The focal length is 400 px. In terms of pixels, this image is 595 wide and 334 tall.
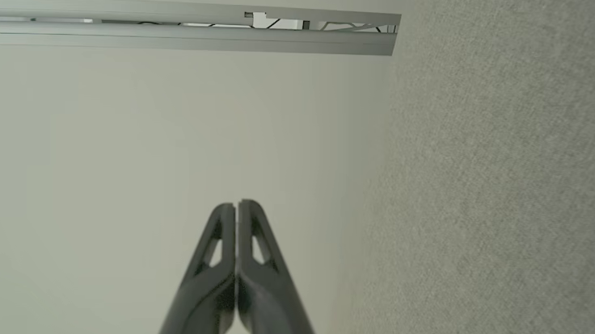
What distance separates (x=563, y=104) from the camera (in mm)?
184

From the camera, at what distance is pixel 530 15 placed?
209mm

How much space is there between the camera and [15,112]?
0.674m

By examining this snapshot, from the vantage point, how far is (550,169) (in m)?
0.189

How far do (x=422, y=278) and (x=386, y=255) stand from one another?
0.068 m

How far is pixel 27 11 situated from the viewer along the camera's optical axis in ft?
1.980

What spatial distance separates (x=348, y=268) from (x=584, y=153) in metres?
0.343

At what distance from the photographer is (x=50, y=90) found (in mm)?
664

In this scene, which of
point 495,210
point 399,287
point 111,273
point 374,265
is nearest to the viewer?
point 495,210

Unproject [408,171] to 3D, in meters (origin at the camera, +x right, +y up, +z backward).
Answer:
(0.086, -0.004, -0.330)

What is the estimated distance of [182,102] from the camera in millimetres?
698

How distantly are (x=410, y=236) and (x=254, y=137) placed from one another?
0.468 metres

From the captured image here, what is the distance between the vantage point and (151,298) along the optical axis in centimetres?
90.6

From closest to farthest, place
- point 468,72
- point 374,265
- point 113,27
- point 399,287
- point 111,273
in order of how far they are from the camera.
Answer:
point 468,72 < point 399,287 < point 374,265 < point 113,27 < point 111,273

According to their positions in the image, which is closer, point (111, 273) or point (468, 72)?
point (468, 72)

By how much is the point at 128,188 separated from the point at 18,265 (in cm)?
36.3

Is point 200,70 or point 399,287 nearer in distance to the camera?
point 399,287

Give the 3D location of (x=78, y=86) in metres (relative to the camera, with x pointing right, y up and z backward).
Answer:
(-0.394, 0.147, -0.667)

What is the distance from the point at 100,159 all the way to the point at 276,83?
37.5cm

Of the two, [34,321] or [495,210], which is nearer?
[495,210]

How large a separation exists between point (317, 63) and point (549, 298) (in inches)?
22.20

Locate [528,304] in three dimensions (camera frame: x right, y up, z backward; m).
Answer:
(0.103, -0.062, -0.193)

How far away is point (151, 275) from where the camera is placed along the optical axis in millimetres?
873
